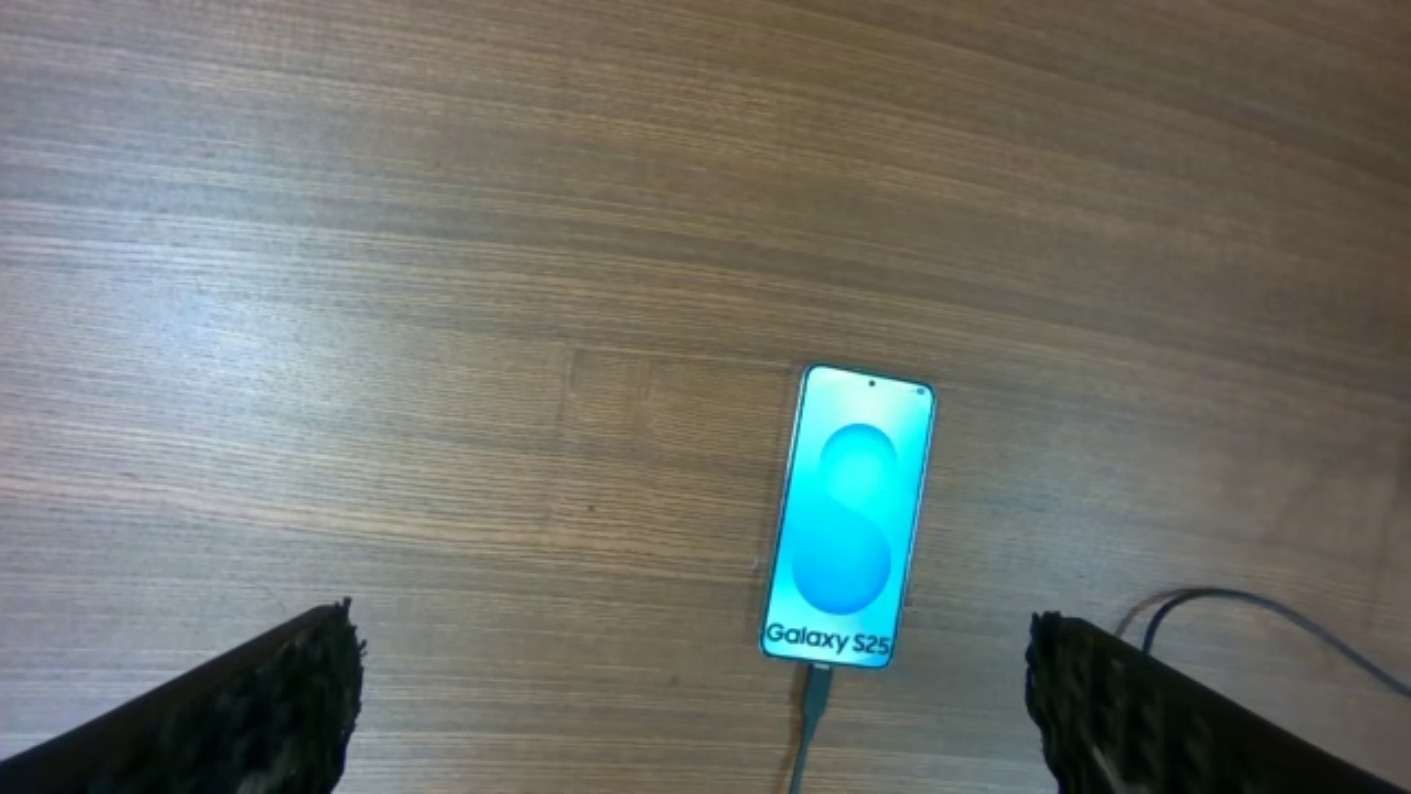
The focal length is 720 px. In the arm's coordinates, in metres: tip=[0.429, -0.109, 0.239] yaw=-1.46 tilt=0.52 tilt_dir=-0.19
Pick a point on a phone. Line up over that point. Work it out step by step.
Phone: pixel (865, 420)
Going straight down, the gripper lands at: (619, 487)
Offset right in the picture ≈ 0.120 m
Offset up in the picture ≈ 0.033 m
Picture right, in the arm's axes = (cos(yaw), sin(yaw)) = (cos(-1.46), sin(-1.46)) = (0.111, -0.994)
Picture up, in the arm's axes = (-sin(yaw), cos(yaw)) = (0.994, 0.111)
Move = offset right × picture right + offset up × picture up = 0.120 × (0.111, -0.994) + 0.033 × (0.994, 0.111) = (0.046, -0.116) m
Target = tip + move = (0.429, -0.109) + (0.046, -0.116) = (0.475, -0.225) m
Length of the move = √(0.046² + (-0.116)²) = 0.125 m
Lined up to begin with (within 0.02 m)? 0.125 ≥ 0.02, so no
